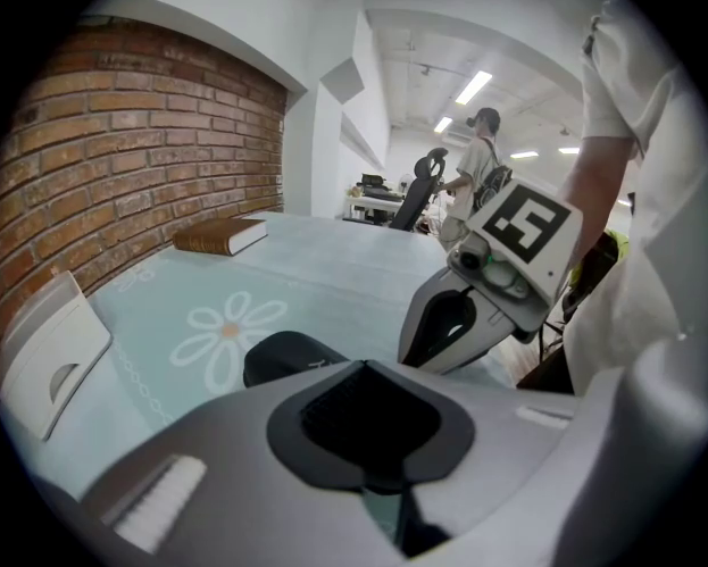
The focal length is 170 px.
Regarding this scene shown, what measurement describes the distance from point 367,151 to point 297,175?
2323 millimetres

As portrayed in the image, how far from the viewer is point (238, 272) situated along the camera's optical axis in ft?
0.962

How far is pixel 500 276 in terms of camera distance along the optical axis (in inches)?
4.36

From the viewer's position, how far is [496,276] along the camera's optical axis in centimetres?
11.4

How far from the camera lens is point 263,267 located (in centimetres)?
31.6

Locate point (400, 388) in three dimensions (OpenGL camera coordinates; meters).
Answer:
(0.023, -0.052, -0.076)

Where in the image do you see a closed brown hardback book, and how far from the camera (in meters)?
[222, 234], 0.328 meters

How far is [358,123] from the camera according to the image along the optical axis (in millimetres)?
1398

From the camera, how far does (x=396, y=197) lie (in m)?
1.687

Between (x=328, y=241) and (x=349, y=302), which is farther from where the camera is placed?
(x=328, y=241)

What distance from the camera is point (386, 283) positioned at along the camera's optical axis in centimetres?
31.7

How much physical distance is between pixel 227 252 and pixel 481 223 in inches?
17.49

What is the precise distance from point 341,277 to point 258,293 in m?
0.145

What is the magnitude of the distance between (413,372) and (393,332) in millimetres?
126

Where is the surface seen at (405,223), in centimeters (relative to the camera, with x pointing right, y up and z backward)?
(25.4, 30.0, -80.0)

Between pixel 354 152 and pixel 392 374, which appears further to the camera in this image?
pixel 354 152

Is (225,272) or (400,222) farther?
(400,222)

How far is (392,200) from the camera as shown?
1.712 meters

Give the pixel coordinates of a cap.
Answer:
(488, 117)
